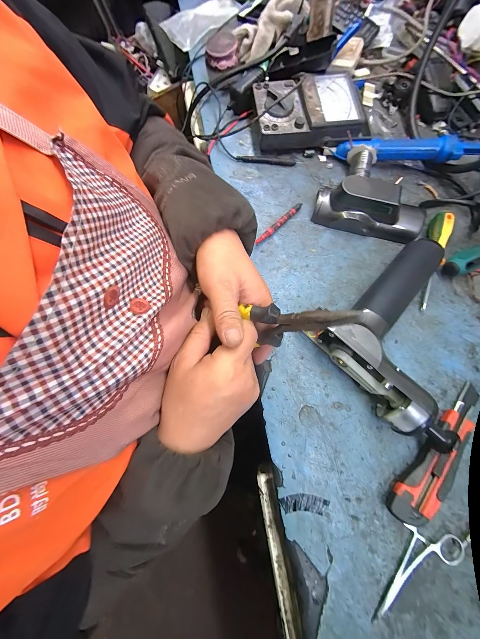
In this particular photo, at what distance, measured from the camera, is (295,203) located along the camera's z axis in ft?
1.236

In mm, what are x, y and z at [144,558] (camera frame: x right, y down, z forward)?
(-90, 223, 210)

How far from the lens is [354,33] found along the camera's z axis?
0.396 metres

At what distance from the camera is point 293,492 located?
270 millimetres

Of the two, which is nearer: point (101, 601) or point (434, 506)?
point (101, 601)

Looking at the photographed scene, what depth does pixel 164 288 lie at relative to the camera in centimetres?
21.2

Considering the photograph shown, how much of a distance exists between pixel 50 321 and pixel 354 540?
0.367 meters

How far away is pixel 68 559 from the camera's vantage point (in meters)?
0.197

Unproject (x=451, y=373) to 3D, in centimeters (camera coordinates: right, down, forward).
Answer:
(27.8, 7.1, 30.2)

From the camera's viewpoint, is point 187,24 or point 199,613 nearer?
point 187,24

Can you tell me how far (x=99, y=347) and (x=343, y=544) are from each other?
33.3cm

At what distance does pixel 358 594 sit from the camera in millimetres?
245

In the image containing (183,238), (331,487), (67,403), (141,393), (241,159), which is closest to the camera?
(67,403)

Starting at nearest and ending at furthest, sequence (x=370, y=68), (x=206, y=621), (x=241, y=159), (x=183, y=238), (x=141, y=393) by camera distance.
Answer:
(x=141, y=393)
(x=183, y=238)
(x=241, y=159)
(x=370, y=68)
(x=206, y=621)

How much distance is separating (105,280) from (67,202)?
5.7 centimetres

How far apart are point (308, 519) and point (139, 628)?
1.195 m

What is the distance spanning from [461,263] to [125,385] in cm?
43.7

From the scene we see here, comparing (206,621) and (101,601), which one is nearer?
(101,601)

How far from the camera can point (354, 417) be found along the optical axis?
291 mm

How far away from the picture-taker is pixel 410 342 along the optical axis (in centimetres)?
31.5

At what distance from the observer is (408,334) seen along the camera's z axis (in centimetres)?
31.8

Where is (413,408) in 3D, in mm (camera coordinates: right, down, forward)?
(182, 93, 239)

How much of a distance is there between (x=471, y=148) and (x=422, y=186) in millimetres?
66
